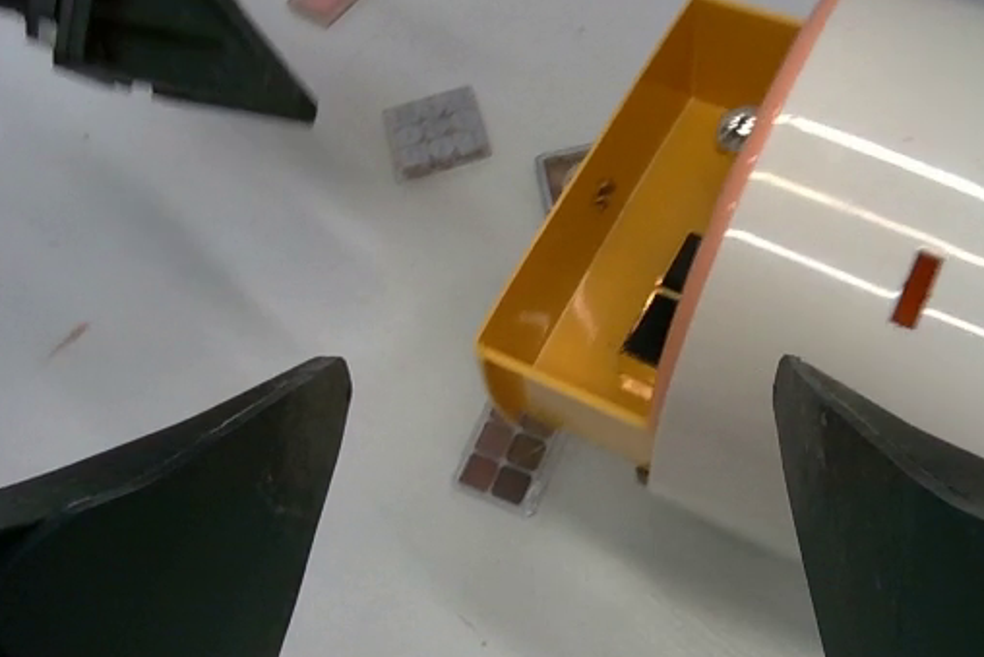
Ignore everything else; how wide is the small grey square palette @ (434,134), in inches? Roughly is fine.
About 3 in, judging by the image.

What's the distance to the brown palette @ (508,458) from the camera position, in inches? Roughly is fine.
17 in from the camera.

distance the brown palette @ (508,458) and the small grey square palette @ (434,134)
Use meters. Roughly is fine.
Approximately 0.25 m.

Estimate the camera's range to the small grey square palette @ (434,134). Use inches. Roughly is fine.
Its depth is about 22 in.

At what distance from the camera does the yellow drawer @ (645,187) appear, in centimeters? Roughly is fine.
Somewhere near 40 cm.

